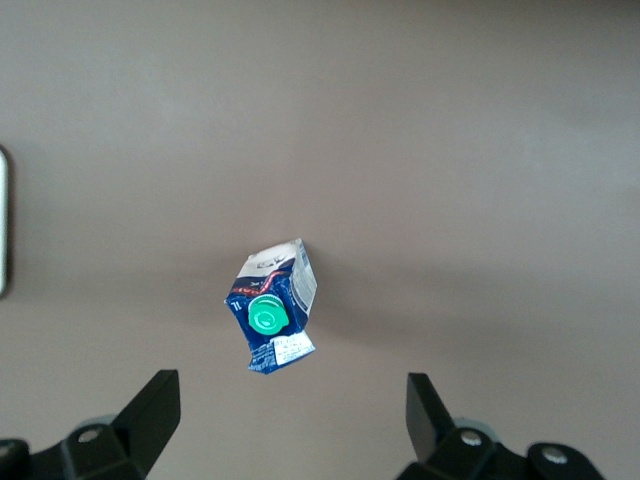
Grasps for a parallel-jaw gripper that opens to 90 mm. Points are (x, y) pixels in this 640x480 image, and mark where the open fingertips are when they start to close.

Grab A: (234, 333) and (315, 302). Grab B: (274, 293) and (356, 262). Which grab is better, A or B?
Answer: A

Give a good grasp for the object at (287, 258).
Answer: [[238, 330], [311, 305]]

